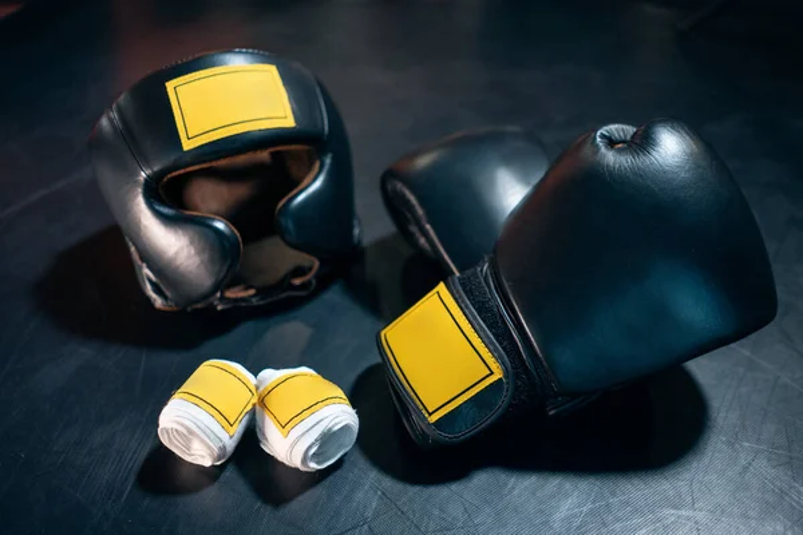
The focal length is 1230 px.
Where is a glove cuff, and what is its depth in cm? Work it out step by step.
Pixel: (454, 361)
Edges: (440, 443), (470, 270)
Size in pixels = sqrt((470 - 440)**2 + (443 - 270)**2) = 176 px
Actual size ~ 12.5 cm
Distance = focal length * actual size / size in pixels = 1230 * 12.5 / 176 = 87.4 cm
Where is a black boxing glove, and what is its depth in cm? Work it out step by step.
Pixel: (588, 286)
Edges: (395, 399), (740, 193)
Size in pixels = sqrt((740 - 395)**2 + (399 - 193)**2) = 402 px
Actual size ~ 27.4 cm
Distance = focal length * actual size / size in pixels = 1230 * 27.4 / 402 = 83.8 cm
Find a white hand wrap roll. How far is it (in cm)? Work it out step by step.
Pixel: (209, 412)
Edges: (180, 456), (241, 367)
Size in pixels = sqrt((241 - 180)**2 + (456 - 367)**2) = 108 px
Actual size ~ 7.9 cm
Distance = focal length * actual size / size in pixels = 1230 * 7.9 / 108 = 90.0 cm
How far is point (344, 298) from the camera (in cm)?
105.7
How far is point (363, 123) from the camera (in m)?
1.269
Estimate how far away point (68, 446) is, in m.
0.936
